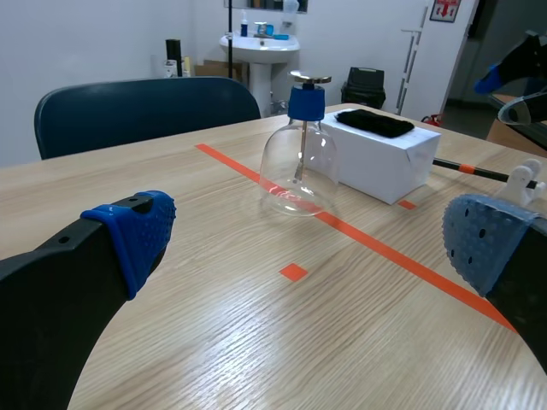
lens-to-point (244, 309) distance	27.0 cm
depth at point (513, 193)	46.1 cm
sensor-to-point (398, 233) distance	38.7 cm
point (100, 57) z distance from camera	153.2 cm
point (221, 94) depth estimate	71.7 cm
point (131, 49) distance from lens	169.6 cm
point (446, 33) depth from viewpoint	240.0 cm
